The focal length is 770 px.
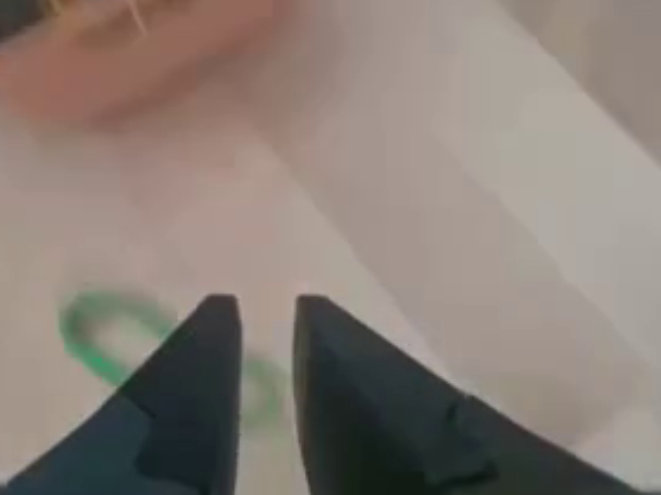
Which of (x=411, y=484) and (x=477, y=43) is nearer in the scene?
(x=411, y=484)

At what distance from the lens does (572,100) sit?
270mm

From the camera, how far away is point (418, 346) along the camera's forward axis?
0.835 ft

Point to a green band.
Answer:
(126, 339)

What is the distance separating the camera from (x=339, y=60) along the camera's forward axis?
0.277m

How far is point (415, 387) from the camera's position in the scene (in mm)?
81

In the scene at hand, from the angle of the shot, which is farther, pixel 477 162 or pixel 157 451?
pixel 477 162

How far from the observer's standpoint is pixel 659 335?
253mm

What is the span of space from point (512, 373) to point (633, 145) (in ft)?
0.274

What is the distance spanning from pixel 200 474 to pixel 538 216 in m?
0.217

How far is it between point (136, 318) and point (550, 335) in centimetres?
13.3

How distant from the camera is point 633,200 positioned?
26.2 centimetres

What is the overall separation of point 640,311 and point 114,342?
16.7 centimetres

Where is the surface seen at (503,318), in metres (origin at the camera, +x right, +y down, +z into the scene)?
(0.052, 0.022, 0.255)

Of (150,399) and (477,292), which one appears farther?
(477,292)

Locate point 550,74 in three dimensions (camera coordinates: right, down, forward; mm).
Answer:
(72, -58, 273)

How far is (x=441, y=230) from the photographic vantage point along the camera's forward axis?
0.262m

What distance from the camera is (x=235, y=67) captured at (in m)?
0.279
